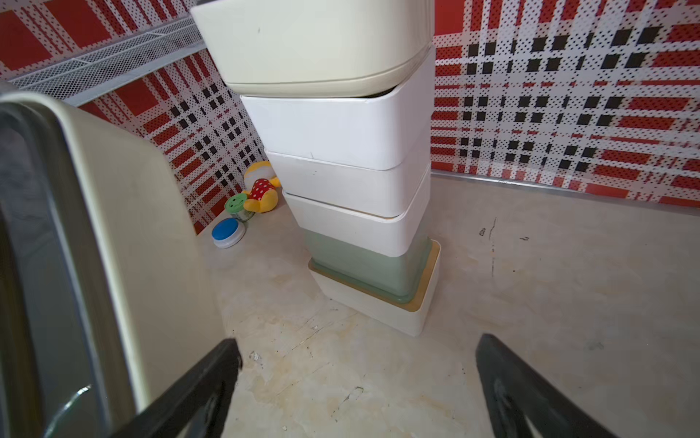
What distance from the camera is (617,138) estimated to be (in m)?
0.48

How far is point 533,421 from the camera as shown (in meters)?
0.07

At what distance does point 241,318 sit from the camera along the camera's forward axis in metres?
0.52

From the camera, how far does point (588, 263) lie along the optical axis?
0.44 meters

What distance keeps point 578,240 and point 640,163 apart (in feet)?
0.65

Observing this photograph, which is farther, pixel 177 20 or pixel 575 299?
pixel 177 20

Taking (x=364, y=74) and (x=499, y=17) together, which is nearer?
(x=364, y=74)

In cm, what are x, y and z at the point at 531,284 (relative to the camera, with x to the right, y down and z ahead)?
(31.8, 11.4, 43.6)

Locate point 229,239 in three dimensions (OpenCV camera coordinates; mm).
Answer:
(-331, 60, 657)

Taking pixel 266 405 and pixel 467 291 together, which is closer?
pixel 266 405

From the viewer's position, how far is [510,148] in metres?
0.60

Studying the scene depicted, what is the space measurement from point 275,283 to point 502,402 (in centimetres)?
53.1

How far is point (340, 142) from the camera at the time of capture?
219 millimetres

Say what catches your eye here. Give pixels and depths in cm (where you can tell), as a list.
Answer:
- green disc (236, 204): 70.7 cm
- blue disc (225, 229): 67.6 cm
- held box (95, 246)
- yellow-red plush toy (261, 190): 71.1 cm

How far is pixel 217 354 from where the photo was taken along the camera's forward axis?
8.5cm

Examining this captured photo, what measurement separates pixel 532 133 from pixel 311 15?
0.59 meters

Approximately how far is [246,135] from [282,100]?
0.76 metres

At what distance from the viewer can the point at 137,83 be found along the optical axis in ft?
1.95
